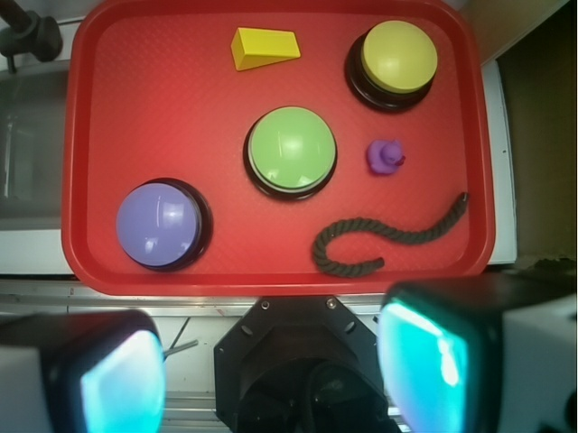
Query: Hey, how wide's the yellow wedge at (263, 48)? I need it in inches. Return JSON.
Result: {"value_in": 1.4}
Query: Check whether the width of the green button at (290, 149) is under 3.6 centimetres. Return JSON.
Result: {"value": false}
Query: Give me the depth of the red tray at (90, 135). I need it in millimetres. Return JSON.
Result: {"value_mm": 282}
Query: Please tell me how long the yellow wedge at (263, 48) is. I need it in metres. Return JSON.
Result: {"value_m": 0.064}
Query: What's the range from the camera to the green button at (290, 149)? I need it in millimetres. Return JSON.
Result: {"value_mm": 252}
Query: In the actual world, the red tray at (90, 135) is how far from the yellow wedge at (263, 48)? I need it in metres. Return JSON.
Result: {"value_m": 0.188}
